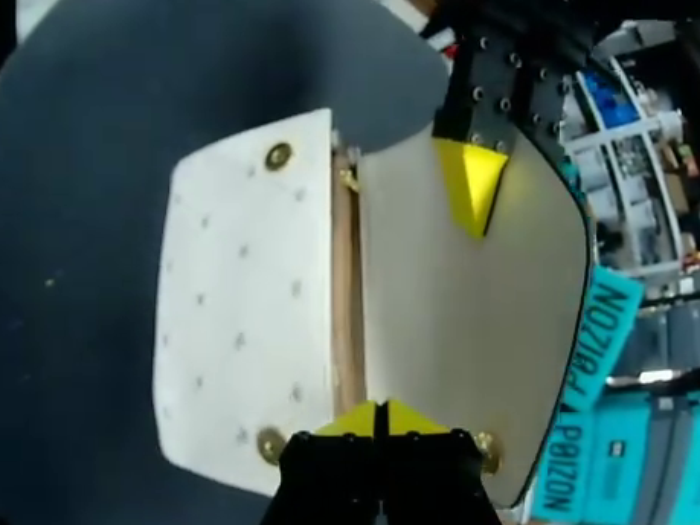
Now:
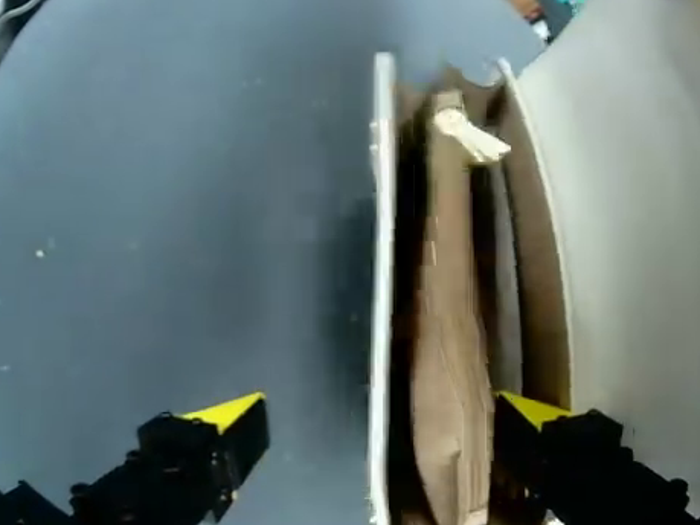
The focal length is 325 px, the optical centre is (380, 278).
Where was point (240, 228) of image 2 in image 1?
hidden
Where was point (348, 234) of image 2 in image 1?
hidden
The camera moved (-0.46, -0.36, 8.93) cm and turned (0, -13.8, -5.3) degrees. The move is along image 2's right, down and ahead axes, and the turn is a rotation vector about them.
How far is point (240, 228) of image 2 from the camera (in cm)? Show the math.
Match in image 1: hidden, so can't triangulate
Estimated depth ≈ 17.7 cm
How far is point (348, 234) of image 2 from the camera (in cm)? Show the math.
Match in image 1: hidden, so can't triangulate
Estimated depth ≈ 21.3 cm
